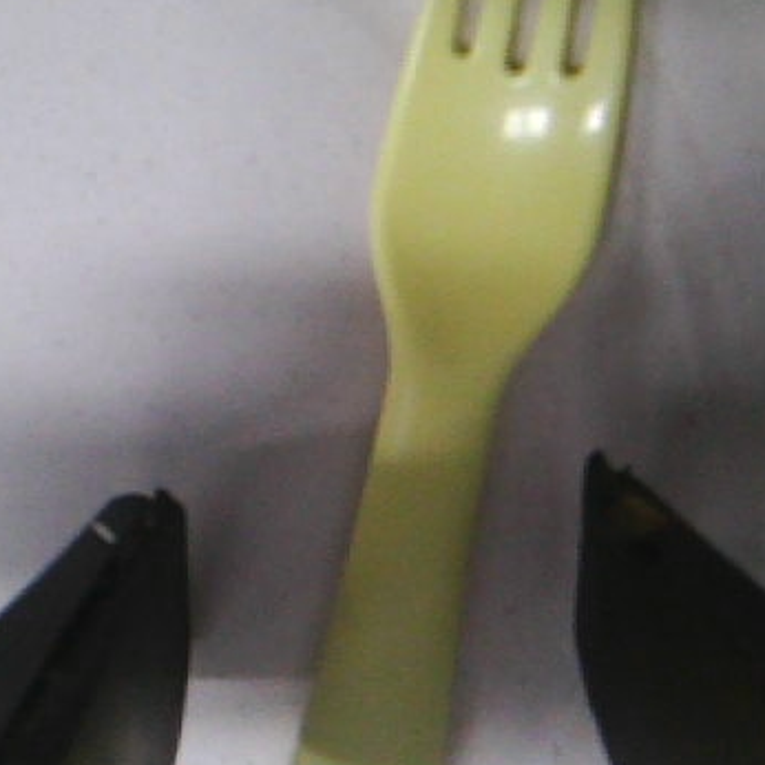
the plate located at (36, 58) left/right of gripper: left
the fork in-plane TCP correction (inches; use signs: + is right and up): 0.5, 1.8
TCP approach offset of the plate (inches): 1.1
the plate height off gripper centerline, wrist view (inches; use signs: + is up): 1.9
